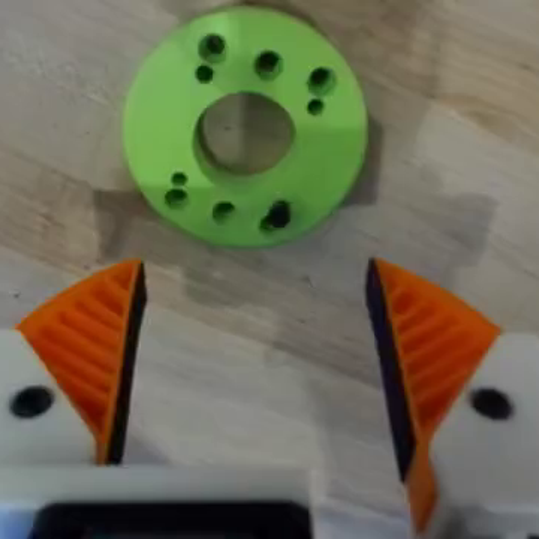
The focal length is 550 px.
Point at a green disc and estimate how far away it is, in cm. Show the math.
Pixel: (246, 51)
Edge pixels: (141, 67), (350, 187)
Apparent size = sqrt((350 - 141)**2 + (187 - 67)**2) = 241 px
True size ~ 8.6 cm
Distance from the camera = focal length * true size / apparent size = 550 * 8.6 / 241 = 19.6 cm
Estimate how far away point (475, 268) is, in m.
0.25
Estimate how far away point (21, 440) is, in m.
0.13
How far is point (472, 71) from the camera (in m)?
0.20
